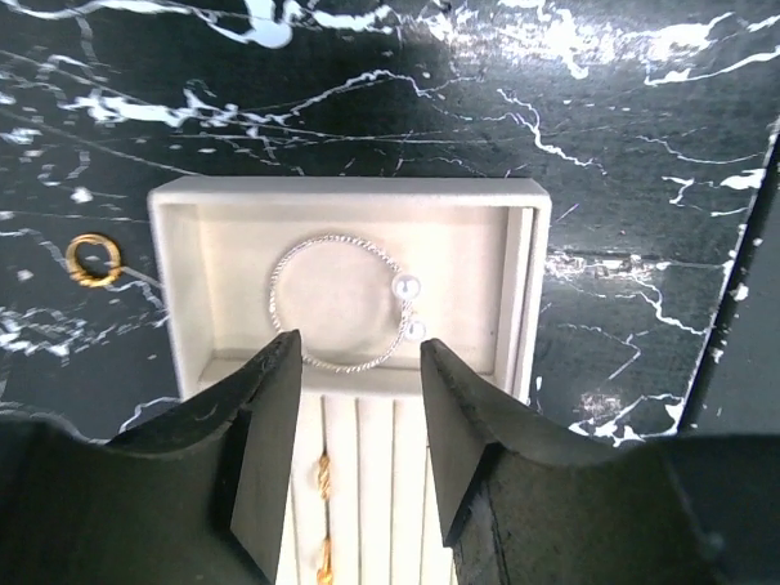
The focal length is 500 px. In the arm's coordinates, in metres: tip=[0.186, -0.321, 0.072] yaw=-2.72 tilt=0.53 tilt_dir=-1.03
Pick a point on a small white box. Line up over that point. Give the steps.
Small white box: at (469, 236)
Spot straight below the gripper: (374, 285)
Error right in the picture ≈ 0.035 m
Error up in the picture ≈ 0.020 m
Picture right, in the arm's axes = (cos(yaw), sin(yaw)) = (cos(-2.72), sin(-2.72)) = (-0.912, -0.409)
Picture up, in the arm's axes = (-sin(yaw), cos(yaw)) = (0.409, -0.912)
Move = error right * picture right + error up * picture up = 0.035 * (-0.912, -0.409) + 0.020 * (0.409, -0.912) = (-0.024, -0.033) m
Goal = tip + move = (0.186, -0.321) + (-0.024, -0.033) = (0.162, -0.354) m
Distance to move = sqrt((-0.024)^2 + (-0.033)^2) = 0.041 m
Lined up to begin with (within 0.02 m)? 0.041 >= 0.02, so no
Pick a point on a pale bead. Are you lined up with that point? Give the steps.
Pale bead: at (407, 287)
Spot straight below the gripper: (374, 285)
Error right in the picture ≈ 0.013 m
Error up in the picture ≈ 0.000 m
Picture right, in the arm's axes = (cos(yaw), sin(yaw)) = (cos(-2.72), sin(-2.72)) = (-0.912, -0.409)
Picture up, in the arm's axes = (-sin(yaw), cos(yaw)) = (0.409, -0.912)
Move = error right * picture right + error up * picture up = 0.013 * (-0.912, -0.409) + 0.000 * (0.409, -0.912) = (-0.012, -0.005) m
Goal = tip + move = (0.186, -0.321) + (-0.012, -0.005) = (0.174, -0.326) m
Distance to move = sqrt((-0.012)^2 + (-0.005)^2) = 0.013 m
Lined up (within 0.02 m)? 0.013 < 0.02, so yes
